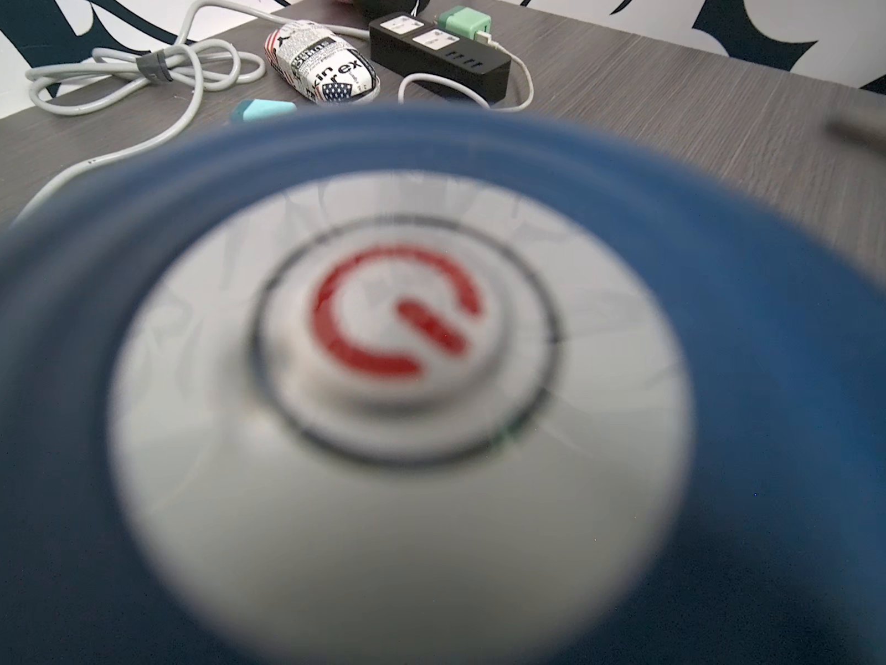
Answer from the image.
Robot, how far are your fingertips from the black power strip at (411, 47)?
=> About 40.2 centimetres.
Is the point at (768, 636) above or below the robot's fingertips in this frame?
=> Below.
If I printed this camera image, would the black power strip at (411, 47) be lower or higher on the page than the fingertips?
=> Higher.
